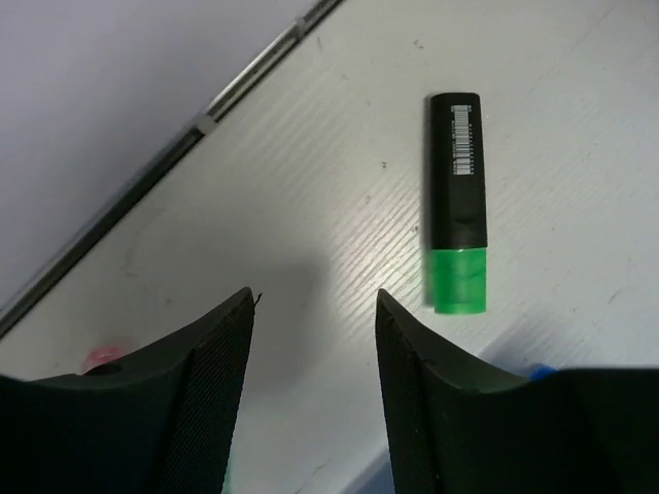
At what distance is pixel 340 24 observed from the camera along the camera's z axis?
18.7 cm

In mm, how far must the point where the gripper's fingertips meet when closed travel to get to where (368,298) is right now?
59

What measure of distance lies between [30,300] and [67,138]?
0.075 m

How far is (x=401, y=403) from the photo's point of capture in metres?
0.093

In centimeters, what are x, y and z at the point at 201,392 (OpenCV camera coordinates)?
(-2.8, 3.1, 8.9)

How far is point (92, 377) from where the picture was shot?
6.9cm

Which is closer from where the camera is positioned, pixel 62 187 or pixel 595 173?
pixel 62 187

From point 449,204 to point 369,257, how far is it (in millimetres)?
46

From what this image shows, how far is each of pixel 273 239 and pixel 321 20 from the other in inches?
4.13

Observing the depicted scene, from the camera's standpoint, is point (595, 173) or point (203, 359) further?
point (595, 173)

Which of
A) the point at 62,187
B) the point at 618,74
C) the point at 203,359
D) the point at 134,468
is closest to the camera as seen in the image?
the point at 134,468

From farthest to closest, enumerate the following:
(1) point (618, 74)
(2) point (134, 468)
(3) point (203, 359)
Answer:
(1) point (618, 74)
(3) point (203, 359)
(2) point (134, 468)

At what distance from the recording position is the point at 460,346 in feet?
0.694

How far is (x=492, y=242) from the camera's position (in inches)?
8.20

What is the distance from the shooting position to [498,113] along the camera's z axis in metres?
0.202

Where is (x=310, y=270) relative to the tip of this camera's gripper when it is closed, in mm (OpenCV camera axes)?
(-3, -8, 47)

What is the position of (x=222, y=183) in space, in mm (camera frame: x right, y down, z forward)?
(-50, -32, 187)

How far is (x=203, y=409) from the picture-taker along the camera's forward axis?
0.298 ft

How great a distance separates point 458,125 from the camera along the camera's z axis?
0.187m

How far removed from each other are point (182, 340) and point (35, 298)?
0.131 m

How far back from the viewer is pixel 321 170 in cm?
19.3

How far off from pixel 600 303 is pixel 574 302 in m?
0.017

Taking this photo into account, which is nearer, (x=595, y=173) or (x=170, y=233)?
(x=170, y=233)

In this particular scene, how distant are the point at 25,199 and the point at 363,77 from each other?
162 mm

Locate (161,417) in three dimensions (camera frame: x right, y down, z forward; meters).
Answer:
(-0.029, 0.028, 0.068)

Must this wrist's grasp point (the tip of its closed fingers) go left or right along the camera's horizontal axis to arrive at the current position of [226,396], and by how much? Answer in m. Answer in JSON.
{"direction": "left", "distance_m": 0.022}

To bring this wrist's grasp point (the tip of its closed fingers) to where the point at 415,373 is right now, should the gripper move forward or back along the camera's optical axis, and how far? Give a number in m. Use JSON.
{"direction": "back", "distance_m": 0.071}
